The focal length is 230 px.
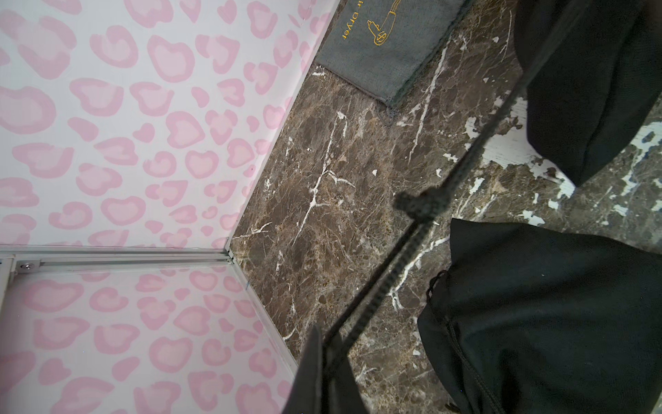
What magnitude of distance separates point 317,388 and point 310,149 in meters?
0.47

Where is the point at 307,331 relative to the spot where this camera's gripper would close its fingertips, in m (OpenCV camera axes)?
(-0.030, 0.174, 0.349)

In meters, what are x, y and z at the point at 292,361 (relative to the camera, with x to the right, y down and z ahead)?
(-0.062, 0.293, 0.468)

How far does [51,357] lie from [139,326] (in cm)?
11.2

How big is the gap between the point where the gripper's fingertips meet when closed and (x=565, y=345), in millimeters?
226

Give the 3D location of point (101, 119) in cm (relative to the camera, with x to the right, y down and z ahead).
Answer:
(-38.2, -14.0, 39.8)

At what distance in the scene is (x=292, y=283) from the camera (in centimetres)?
48.4

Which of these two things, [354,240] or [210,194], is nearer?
[354,240]

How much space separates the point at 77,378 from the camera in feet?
1.10

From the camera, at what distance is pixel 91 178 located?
1.406 feet

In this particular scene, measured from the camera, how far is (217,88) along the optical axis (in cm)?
48.2

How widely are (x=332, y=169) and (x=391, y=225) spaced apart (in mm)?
160

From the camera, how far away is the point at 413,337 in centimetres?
32.8

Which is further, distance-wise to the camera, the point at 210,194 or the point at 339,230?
the point at 210,194

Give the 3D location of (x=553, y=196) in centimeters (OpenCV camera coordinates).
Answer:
(25.8, -1.0, 25.9)

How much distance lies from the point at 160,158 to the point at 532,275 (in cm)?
61.3

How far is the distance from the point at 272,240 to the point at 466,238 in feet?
1.29

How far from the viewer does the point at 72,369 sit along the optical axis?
34.2 cm

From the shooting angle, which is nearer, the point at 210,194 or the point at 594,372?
the point at 594,372

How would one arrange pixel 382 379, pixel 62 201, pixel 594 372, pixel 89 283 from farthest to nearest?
pixel 89 283 > pixel 62 201 > pixel 382 379 > pixel 594 372

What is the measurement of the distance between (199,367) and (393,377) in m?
0.35

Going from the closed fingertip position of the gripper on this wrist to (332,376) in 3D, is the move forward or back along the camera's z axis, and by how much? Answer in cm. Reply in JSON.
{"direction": "back", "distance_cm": 2.7}

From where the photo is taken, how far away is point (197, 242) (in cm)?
63.5

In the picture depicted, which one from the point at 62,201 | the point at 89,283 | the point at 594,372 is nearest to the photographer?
the point at 594,372

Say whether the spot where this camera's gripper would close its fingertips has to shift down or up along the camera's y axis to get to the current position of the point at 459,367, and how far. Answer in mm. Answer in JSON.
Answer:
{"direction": "down", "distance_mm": 95}

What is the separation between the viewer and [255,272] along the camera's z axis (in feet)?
1.85

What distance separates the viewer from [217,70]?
18.41 inches
